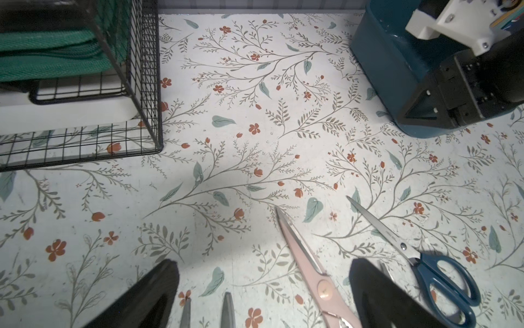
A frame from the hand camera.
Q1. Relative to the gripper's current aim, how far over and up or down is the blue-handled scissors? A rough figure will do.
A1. right 19 cm, then down 11 cm

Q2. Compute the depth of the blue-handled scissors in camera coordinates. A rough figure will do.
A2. about 20 cm

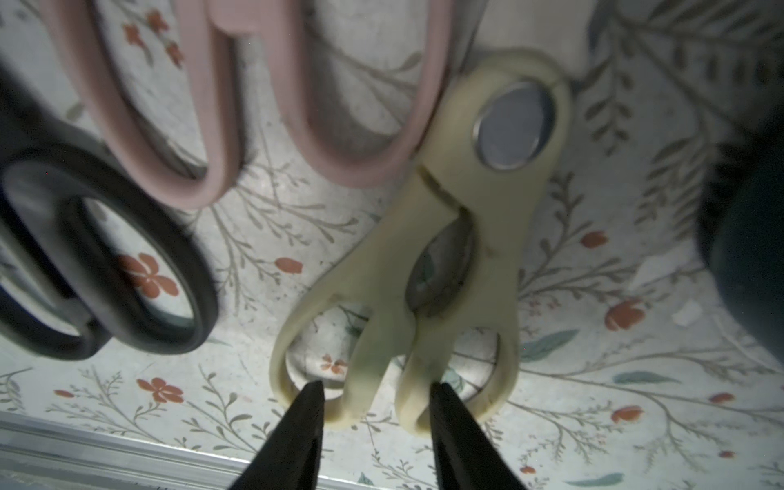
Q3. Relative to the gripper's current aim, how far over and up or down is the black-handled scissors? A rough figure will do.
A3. left 10 cm, then up 4 cm

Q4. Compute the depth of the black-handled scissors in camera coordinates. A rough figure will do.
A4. about 9 cm

